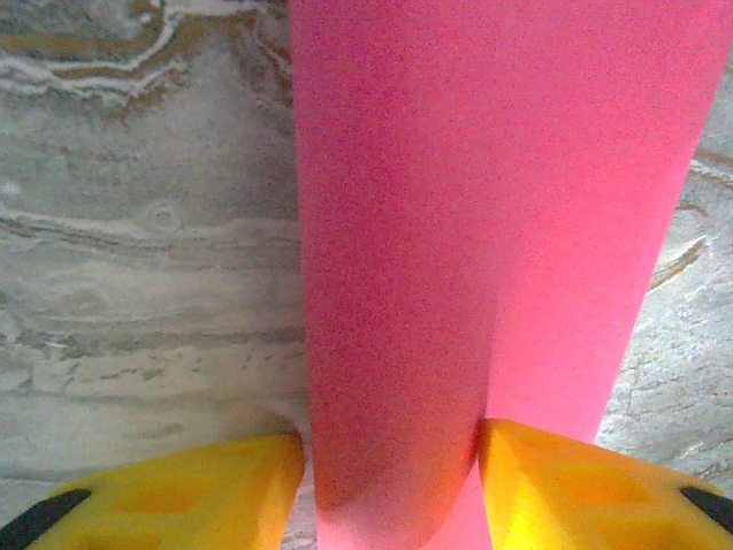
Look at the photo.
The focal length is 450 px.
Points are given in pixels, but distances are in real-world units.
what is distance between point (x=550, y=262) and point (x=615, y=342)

Around 38 millimetres.

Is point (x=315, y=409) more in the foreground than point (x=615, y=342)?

Yes.

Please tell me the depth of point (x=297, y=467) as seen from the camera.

Around 89 millimetres.

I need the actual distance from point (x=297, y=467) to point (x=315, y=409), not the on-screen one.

Around 15 millimetres.

